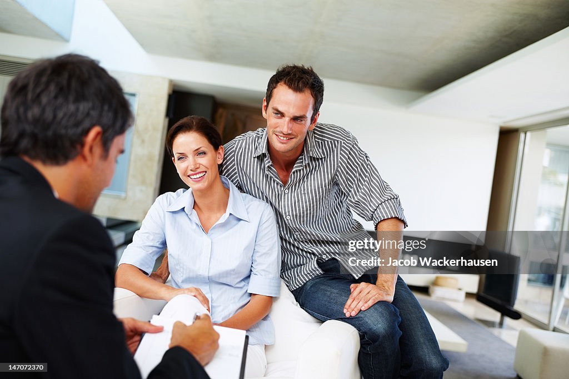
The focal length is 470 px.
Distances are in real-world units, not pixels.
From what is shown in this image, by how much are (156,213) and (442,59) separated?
14.9ft

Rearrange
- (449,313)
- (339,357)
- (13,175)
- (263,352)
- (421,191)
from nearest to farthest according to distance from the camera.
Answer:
1. (13,175)
2. (339,357)
3. (263,352)
4. (449,313)
5. (421,191)

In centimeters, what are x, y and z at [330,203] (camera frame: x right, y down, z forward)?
(23, 7, 232)

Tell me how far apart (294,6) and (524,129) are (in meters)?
4.61

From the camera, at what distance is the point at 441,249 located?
7.46 metres

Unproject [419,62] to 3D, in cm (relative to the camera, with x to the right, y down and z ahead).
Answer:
(164, -155, 571)

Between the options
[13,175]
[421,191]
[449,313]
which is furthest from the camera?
[421,191]

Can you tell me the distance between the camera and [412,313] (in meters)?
2.06

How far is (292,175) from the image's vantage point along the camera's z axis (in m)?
2.22

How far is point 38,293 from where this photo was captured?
0.71m

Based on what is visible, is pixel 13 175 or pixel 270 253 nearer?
pixel 13 175

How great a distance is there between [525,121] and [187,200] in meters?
6.18

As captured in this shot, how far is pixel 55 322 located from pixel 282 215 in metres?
1.52

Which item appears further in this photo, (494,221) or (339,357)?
(494,221)

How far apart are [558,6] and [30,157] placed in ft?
13.7

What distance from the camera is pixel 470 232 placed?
7309mm

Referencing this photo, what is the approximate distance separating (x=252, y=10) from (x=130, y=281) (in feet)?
11.5

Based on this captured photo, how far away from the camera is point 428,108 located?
688 centimetres

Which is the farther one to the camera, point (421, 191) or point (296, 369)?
point (421, 191)

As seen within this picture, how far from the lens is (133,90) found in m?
7.14

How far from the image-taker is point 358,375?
1861 mm

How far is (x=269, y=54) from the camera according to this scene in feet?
20.3

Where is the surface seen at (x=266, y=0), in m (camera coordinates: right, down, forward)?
(-0.17, -1.76, 4.35)
